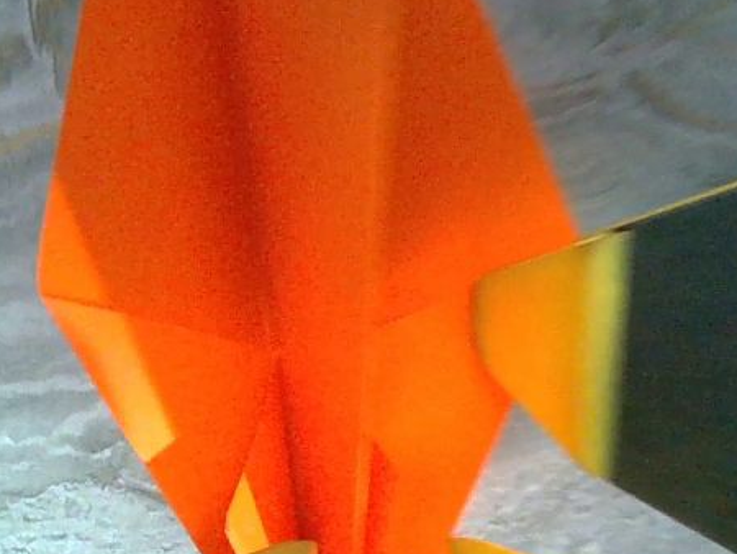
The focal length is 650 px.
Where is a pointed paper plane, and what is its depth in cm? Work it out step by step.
Position in the image: (300, 161)
Opposite edges: (39, 271), (473, 347)
Span in the image = √((473 − 39)² + (347 − 271)²) = 441 px
Physical span ≈ 7.7 cm
Distance from the camera = focal length × physical span / span in the image = 650 × 7.7 / 441 = 11.3 cm
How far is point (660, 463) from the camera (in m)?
0.085
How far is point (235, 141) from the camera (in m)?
0.119
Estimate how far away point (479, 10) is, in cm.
12.8
